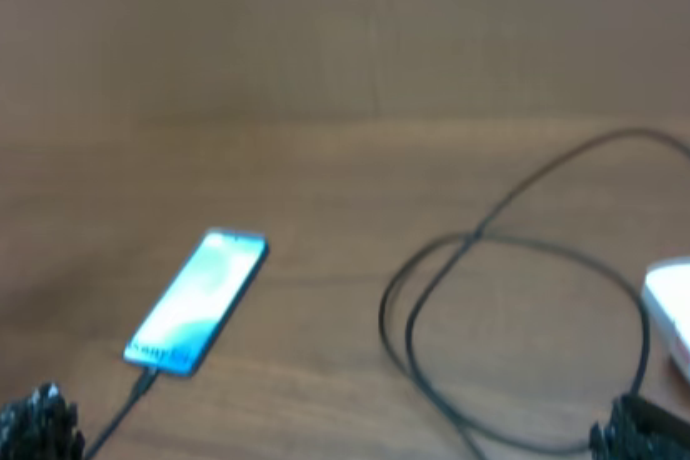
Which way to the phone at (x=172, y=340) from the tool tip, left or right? Left, that's it.
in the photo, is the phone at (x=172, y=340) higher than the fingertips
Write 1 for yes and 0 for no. 1.
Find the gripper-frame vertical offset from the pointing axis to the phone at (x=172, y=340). It's 22.1 cm down in the gripper's frame.
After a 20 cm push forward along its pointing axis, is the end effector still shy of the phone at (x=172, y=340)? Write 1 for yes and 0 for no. 1
